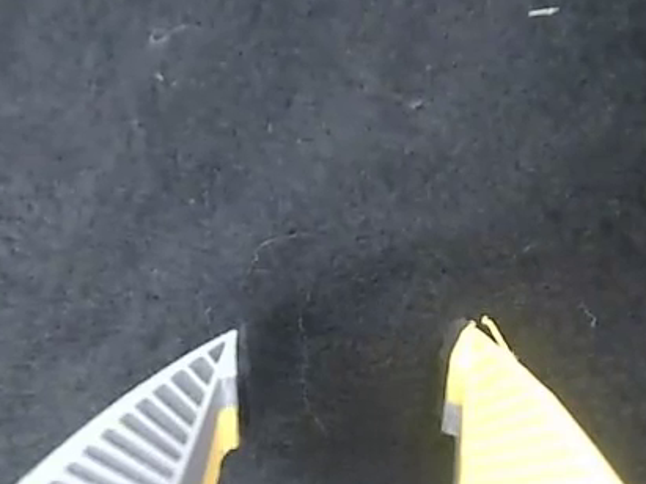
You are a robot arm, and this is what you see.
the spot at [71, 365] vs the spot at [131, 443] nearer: spot at [131, 443]
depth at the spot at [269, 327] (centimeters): 13.1
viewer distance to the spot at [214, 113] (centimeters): 12.1
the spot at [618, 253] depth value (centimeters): 13.3
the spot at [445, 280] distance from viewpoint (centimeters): 13.1
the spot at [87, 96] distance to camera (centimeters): 11.9
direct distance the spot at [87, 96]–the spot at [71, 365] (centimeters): 4.9
